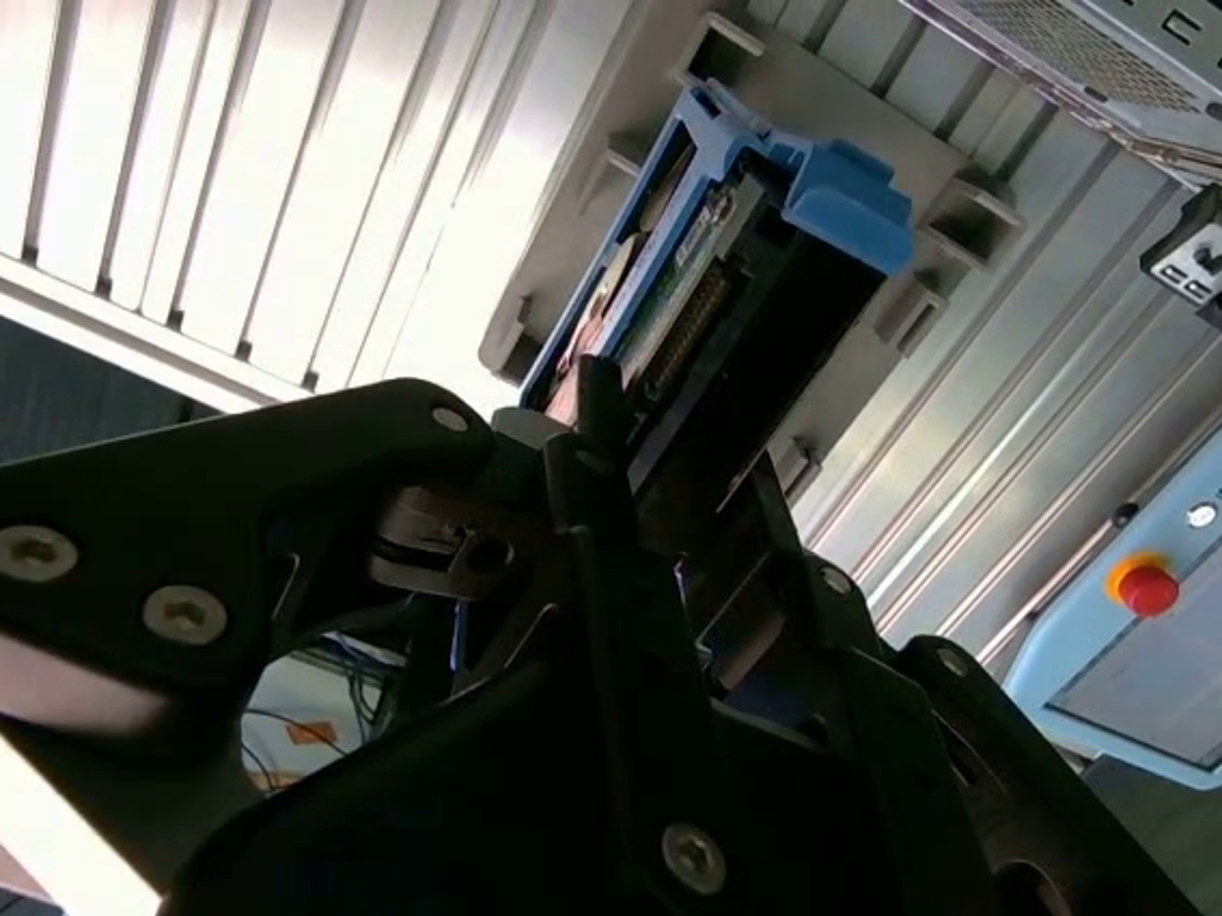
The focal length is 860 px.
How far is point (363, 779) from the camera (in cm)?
6.8
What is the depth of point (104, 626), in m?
0.068
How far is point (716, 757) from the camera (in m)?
0.079
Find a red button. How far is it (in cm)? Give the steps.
Position in the image: (1147, 591)
Edge pixels: (1130, 572), (1166, 608)
Span in pixels = √((1166 - 1130)² + (608 - 572)²) = 51 px
Actual span ≈ 2.9 cm
Depth = focal length × actual span / span in pixels = 860 × 2.9 / 51 = 48.9 cm
